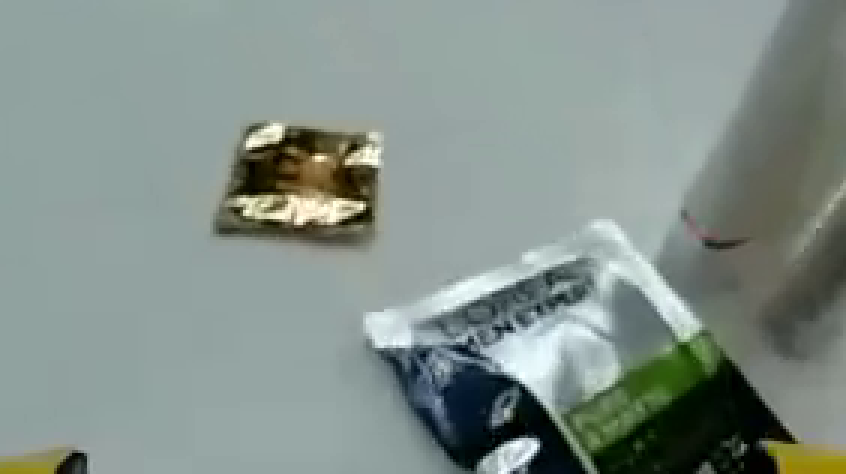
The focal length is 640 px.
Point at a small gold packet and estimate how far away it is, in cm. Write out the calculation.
Location: (298, 181)
Edges: (231, 177), (375, 186)
Span in the image = √((375 − 231)² + (186 − 177)²) = 144 px
Physical span ≈ 6.1 cm
Depth = focal length × physical span / span in the image = 640 × 6.1 / 144 = 27.1 cm
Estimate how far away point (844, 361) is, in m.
0.220
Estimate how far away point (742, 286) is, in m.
0.242
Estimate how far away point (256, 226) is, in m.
0.248
